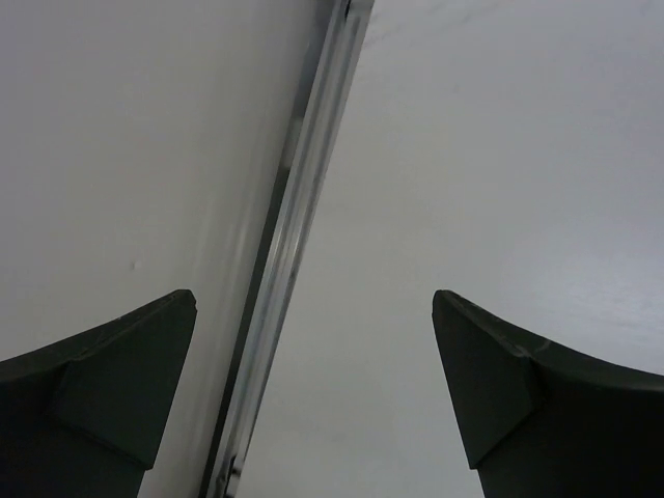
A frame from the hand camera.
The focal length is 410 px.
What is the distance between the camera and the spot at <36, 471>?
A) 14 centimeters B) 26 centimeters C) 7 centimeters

C

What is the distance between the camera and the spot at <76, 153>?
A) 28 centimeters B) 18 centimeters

A

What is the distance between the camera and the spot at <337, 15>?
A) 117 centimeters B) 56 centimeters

B

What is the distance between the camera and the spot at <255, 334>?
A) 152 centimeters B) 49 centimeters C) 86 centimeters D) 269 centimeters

B

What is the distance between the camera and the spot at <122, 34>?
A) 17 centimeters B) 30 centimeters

B

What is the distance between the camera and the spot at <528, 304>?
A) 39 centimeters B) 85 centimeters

A

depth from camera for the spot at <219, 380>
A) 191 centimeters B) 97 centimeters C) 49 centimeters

C

